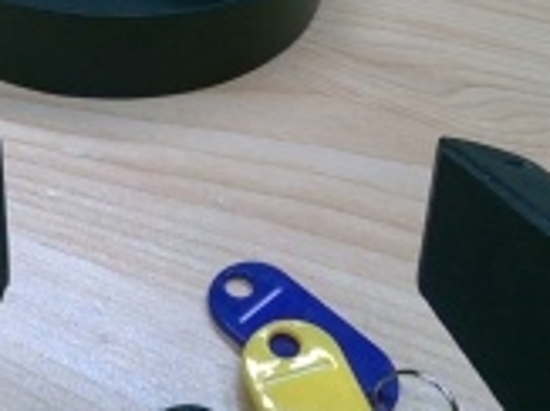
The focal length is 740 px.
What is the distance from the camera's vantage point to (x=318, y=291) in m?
0.179

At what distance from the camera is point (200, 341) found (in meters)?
0.164

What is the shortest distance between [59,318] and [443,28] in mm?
166

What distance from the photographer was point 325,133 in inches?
8.43

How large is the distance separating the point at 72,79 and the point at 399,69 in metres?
0.103

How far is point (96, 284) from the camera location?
16.8 centimetres

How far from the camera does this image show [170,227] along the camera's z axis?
0.183m

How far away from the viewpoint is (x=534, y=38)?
26.1cm

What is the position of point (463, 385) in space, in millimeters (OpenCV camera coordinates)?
(40, 39, 170)

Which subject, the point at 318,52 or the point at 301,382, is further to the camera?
the point at 318,52

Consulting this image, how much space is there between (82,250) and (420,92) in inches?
4.60

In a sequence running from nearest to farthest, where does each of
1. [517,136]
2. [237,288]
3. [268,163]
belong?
[237,288] < [268,163] < [517,136]

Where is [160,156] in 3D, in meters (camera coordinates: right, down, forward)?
(-0.032, -0.013, 0.198)

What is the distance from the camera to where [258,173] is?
20.0 cm

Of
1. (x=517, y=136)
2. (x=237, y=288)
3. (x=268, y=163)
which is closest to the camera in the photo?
(x=237, y=288)

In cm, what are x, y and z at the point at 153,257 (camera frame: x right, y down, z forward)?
(-3.0, 1.3, 17.6)

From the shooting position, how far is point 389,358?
0.559 ft

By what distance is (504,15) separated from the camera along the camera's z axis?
268mm

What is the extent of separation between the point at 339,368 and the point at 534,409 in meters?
0.071

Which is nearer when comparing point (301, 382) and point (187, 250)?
point (301, 382)

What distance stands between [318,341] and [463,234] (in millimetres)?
68

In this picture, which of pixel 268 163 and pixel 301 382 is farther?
pixel 268 163

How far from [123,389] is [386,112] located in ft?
0.381
